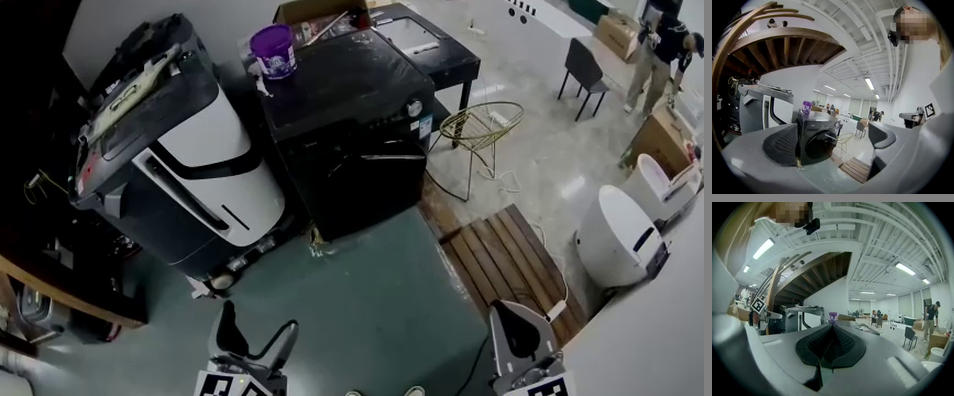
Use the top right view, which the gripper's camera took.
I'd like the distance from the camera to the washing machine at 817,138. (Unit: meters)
~0.652 meters
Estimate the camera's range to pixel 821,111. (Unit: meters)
~1.729 meters
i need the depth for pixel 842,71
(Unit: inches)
~97.5 inches
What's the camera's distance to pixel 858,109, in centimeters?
~536.4 centimeters
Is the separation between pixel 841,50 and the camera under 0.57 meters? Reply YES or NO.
NO
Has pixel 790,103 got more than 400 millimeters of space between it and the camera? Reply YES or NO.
YES
